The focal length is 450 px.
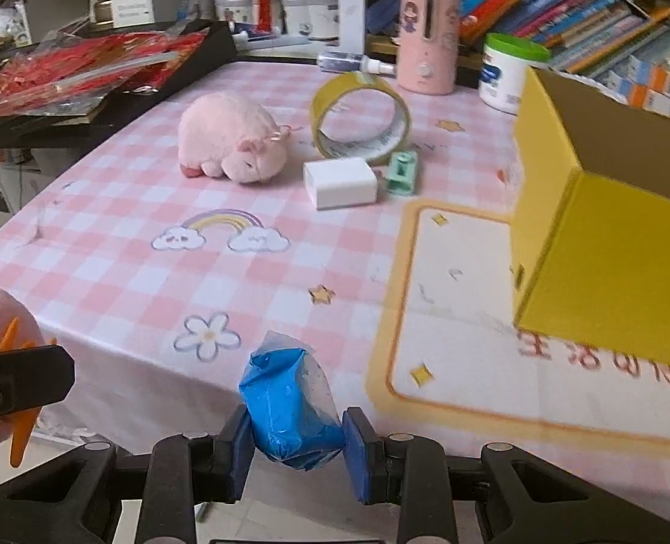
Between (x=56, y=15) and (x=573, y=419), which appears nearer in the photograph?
(x=573, y=419)

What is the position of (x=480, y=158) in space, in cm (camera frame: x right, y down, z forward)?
(15.8, -12.4, 46.0)

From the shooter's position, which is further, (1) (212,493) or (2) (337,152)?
(2) (337,152)

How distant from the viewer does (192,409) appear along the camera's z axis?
25.5cm

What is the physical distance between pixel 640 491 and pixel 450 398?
0.444 ft

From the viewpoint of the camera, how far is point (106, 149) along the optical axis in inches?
18.43

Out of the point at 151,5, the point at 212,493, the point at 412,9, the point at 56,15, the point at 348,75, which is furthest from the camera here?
the point at 56,15

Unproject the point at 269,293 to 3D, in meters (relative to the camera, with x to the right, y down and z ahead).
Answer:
(-0.043, 0.014, 0.297)

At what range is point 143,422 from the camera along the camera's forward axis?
27.9 centimetres

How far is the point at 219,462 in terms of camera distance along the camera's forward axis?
9.2 centimetres

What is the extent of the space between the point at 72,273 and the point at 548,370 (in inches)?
13.63

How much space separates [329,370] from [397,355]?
0.042m

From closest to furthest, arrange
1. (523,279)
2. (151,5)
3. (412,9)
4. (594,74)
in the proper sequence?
(523,279)
(412,9)
(594,74)
(151,5)

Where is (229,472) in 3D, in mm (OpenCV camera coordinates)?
(-23, 44, 89)

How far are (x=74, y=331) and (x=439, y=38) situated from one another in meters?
0.556

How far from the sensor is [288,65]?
692 millimetres

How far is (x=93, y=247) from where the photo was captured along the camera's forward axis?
1.081ft

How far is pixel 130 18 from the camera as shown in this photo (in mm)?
786

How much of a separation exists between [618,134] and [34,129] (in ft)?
2.348

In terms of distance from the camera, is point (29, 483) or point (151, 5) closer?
point (29, 483)

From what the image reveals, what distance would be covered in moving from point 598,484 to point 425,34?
0.556 m

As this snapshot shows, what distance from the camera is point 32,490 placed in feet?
0.199

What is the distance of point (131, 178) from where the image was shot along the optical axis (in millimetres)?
411
